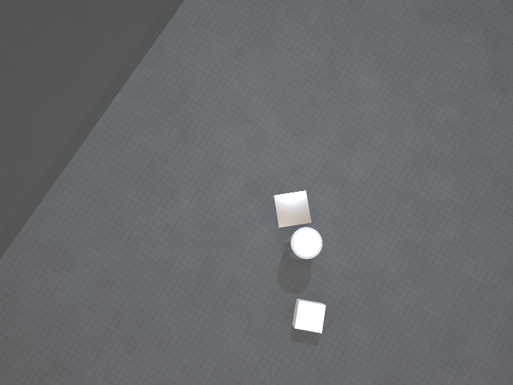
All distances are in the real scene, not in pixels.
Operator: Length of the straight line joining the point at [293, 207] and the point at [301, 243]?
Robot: 15.1 cm
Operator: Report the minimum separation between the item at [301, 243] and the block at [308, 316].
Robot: 7.4 cm
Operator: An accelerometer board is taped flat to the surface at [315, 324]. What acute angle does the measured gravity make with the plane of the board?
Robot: 90 deg
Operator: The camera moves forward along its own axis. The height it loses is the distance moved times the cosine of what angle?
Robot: 9 deg
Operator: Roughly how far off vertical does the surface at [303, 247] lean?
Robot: 90 deg
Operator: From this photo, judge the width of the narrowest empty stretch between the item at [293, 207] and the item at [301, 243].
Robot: 1.4 cm
